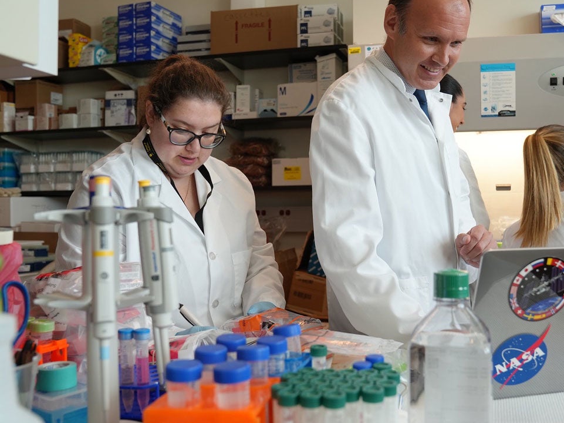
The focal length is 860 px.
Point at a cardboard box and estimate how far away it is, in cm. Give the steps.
Location: (253, 29)
Endpoints: (210, 34), (295, 25)
Size in pixels = sqrt((295 - 210)^2 + (34 - 25)^2) = 85 px
True size ≈ 36.6 cm
Depth = focal length * true size / size in pixels = 860 * 36.6 / 85 = 370.3 cm
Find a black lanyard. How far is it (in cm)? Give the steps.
Location: (163, 170)
Endpoints: (144, 139), (205, 231)
Size in pixels = sqrt((205 - 144)^2 + (231 - 139)^2) = 110 px
True size ≈ 26.6 cm
Depth = focal length * true size / size in pixels = 860 * 26.6 / 110 = 208.0 cm
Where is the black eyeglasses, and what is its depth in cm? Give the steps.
Location: (191, 136)
Endpoints: (166, 130), (222, 141)
Size in pixels = sqrt((222 - 166)^2 + (141 - 130)^2) = 57 px
True size ≈ 13.3 cm
Depth = focal length * true size / size in pixels = 860 * 13.3 / 57 = 200.7 cm
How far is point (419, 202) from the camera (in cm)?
187.3
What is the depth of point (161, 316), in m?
1.277
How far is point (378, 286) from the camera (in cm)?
166.4
